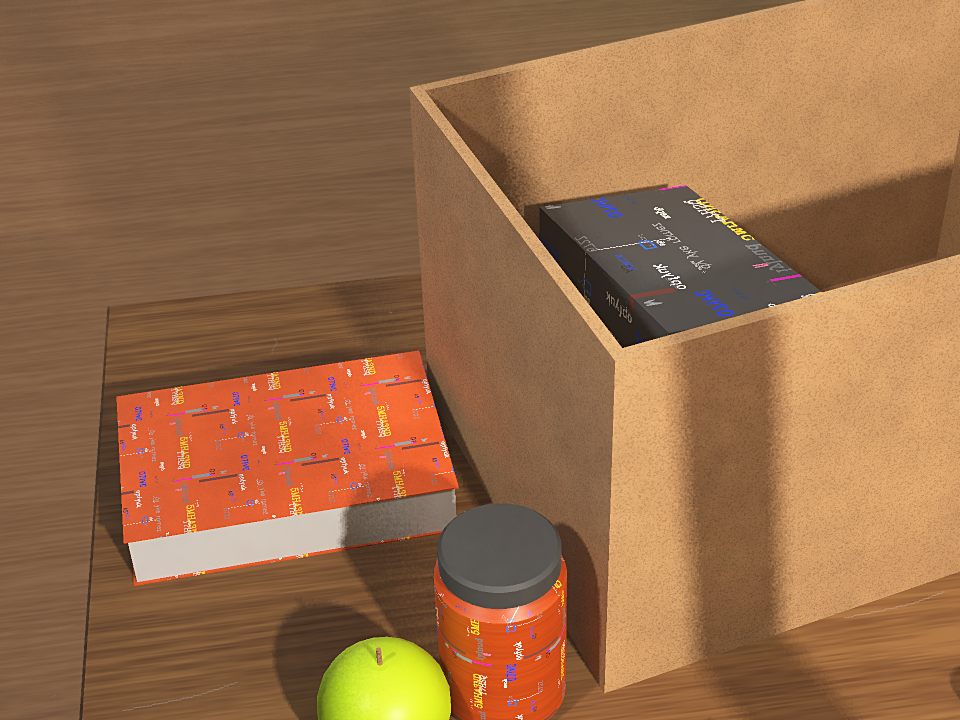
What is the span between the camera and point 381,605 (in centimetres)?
87.1

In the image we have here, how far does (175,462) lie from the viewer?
916 millimetres

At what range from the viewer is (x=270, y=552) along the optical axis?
2.940ft

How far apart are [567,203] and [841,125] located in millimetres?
200

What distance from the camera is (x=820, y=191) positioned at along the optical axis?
1026mm

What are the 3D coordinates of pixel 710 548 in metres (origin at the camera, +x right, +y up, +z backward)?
(0.113, -0.093, -0.783)

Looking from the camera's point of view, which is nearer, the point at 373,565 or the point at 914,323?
the point at 914,323

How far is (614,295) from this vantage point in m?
0.838

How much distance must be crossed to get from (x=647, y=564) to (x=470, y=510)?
0.294ft

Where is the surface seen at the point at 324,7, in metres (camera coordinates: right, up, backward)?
(-0.273, 0.618, -2.794)

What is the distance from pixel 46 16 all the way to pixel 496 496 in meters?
2.142

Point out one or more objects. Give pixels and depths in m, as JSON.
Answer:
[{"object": "jar", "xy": [502, 613], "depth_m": 0.743}]

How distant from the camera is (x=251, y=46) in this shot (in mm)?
2689

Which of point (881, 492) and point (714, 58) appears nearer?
point (881, 492)

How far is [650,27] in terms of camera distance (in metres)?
2.702

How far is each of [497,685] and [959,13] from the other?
0.514 metres

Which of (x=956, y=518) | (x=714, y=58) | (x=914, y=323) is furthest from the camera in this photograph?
(x=714, y=58)

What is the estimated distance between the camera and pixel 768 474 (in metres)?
0.766
